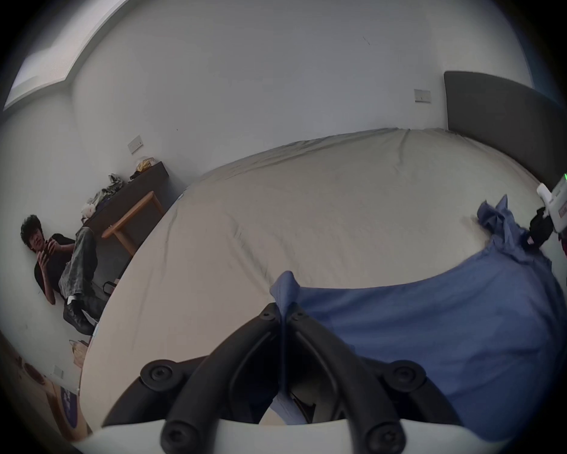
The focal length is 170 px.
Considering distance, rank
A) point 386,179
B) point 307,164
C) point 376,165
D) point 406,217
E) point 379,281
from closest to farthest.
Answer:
point 379,281
point 406,217
point 386,179
point 376,165
point 307,164

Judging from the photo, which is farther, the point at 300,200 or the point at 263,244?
the point at 300,200

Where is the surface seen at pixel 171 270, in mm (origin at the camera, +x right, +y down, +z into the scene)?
(-296, 114, 384)

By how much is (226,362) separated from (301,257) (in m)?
0.266

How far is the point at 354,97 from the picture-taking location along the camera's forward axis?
2.656 ft

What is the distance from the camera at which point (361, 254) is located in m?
0.276

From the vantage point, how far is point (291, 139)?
1.010m

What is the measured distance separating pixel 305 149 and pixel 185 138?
32.95 inches

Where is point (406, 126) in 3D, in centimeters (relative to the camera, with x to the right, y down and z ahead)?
(87.0, -71.9, 87.5)

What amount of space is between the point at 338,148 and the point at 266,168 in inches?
14.36

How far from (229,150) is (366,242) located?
107.0 cm

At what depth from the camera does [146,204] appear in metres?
0.773

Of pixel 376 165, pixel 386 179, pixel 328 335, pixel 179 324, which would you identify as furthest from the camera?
pixel 376 165

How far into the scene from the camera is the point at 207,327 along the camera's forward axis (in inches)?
9.53

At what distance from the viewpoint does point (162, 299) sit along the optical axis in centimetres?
31.1

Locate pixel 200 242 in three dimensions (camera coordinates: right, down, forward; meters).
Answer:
(-0.234, 0.044, 0.443)

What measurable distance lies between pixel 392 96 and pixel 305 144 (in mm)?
720

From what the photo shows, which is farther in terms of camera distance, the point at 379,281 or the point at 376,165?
the point at 376,165

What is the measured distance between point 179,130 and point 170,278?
3.524 ft

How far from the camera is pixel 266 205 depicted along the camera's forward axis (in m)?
0.494

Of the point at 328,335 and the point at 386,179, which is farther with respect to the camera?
the point at 386,179

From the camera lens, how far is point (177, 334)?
0.238m

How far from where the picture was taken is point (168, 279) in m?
0.361
